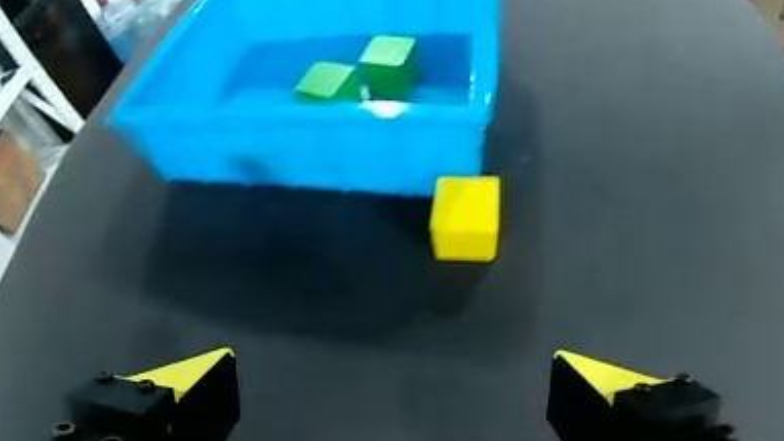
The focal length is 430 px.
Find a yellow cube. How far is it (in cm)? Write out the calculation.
Pixel: (464, 210)
Opposite edges: (465, 177), (465, 259)
Size in the image = 259 - 177 = 82 px
True size ~ 4.1 cm
Distance = focal length * true size / size in the image = 430 * 4.1 / 82 = 21.5 cm
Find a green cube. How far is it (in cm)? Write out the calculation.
Pixel: (386, 66)
Opposite edges: (360, 67), (415, 67)
Size in the image = 415 - 360 = 55 px
True size ~ 3.6 cm
Distance = focal length * true size / size in the image = 430 * 3.6 / 55 = 28.1 cm
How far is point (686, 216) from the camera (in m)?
0.209
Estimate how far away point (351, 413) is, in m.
0.185
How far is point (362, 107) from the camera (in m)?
0.189
